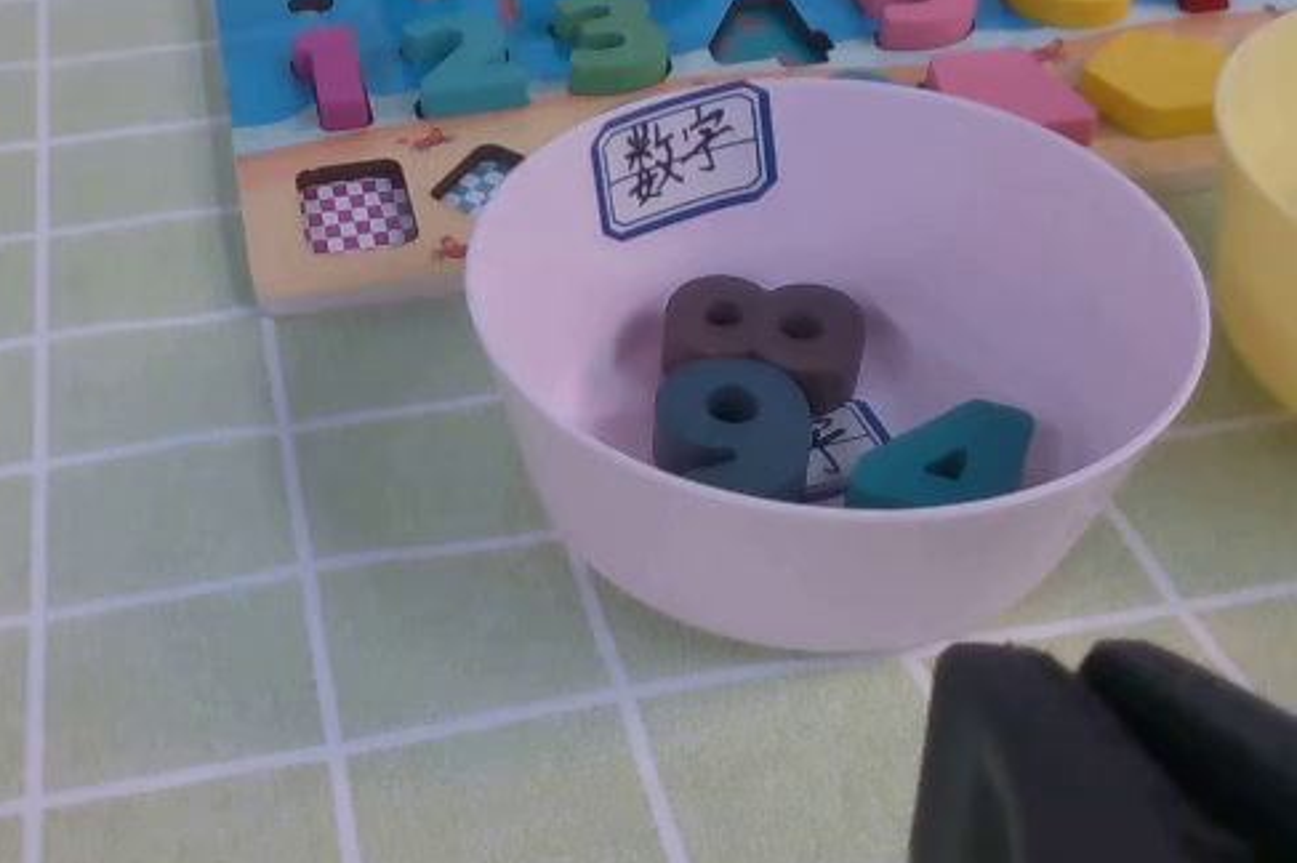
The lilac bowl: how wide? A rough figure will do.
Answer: Around 11 cm across.
